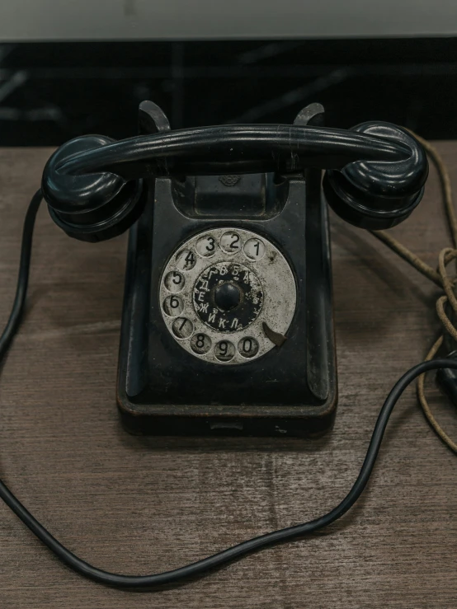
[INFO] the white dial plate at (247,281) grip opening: 0.078 m
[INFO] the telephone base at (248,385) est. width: 0.151 m
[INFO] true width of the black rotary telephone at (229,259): 0.206 m
